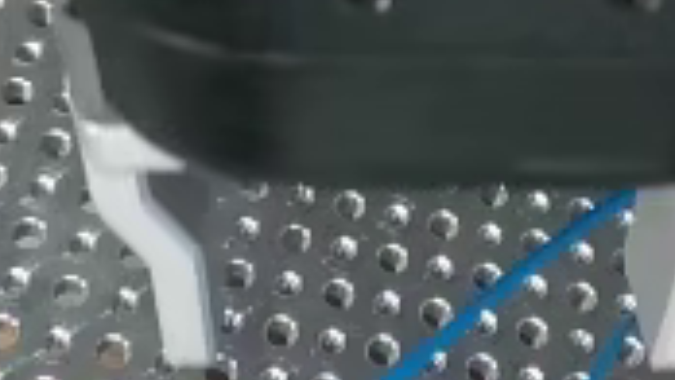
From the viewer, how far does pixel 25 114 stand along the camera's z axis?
32.0 centimetres

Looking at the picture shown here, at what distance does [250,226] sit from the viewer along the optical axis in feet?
1.059

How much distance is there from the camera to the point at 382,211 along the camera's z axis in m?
0.331

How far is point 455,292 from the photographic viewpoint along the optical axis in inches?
12.79

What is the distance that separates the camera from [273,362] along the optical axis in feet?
1.005

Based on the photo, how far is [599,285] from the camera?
336 mm

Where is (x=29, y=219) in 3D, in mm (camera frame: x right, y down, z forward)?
(-81, 8, 308)

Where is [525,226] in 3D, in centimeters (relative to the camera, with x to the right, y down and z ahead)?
(5.4, 1.1, 33.8)

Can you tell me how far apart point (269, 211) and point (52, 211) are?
5.8 centimetres

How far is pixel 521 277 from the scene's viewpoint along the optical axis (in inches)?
12.97

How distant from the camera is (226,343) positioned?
30.6 cm

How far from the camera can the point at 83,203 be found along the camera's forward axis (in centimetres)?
31.4

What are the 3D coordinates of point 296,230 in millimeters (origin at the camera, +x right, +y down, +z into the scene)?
(-11, 11, 324)

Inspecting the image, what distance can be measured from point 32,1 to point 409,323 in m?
0.139

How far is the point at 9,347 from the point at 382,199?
0.355ft
